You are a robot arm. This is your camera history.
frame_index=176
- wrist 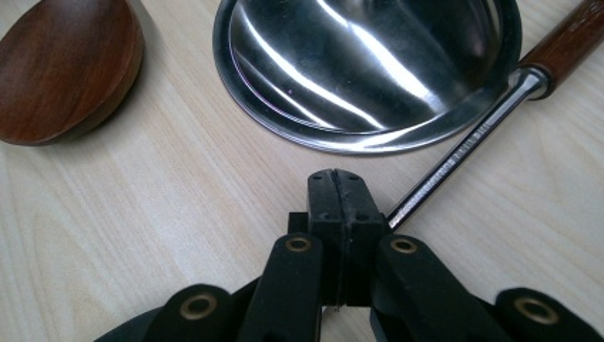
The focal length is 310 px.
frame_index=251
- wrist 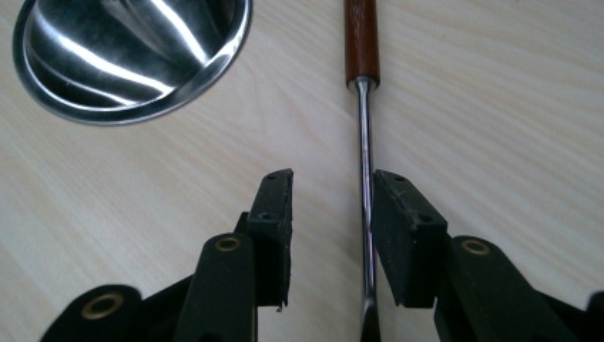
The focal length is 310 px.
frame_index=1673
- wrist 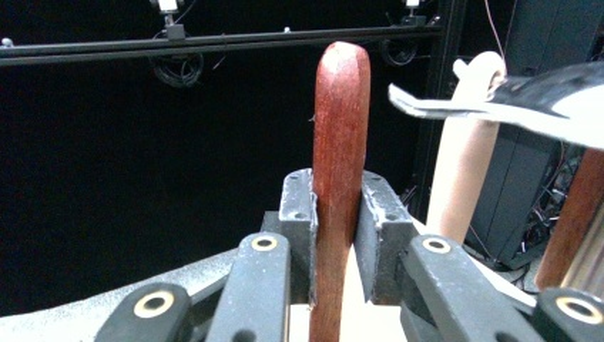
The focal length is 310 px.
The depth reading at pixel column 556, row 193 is 143.3 cm.
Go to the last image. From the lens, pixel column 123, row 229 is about 102.8 cm away.
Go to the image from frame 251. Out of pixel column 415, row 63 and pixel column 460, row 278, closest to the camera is pixel column 460, row 278.
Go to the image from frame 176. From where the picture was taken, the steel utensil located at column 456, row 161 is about 11.6 cm away.
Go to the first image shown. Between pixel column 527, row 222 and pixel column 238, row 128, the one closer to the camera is pixel column 527, row 222.
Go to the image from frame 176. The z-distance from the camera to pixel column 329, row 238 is 7.4 cm.
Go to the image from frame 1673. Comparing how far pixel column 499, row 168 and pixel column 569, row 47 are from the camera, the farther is pixel column 499, row 168.
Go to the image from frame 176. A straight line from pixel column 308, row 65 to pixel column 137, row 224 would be 10.1 cm long.
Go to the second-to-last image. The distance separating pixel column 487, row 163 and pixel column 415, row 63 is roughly 6.6 cm.
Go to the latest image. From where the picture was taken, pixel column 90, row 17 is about 79.7 cm away.
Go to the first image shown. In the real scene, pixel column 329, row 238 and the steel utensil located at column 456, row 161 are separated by 6.9 cm, point to point.
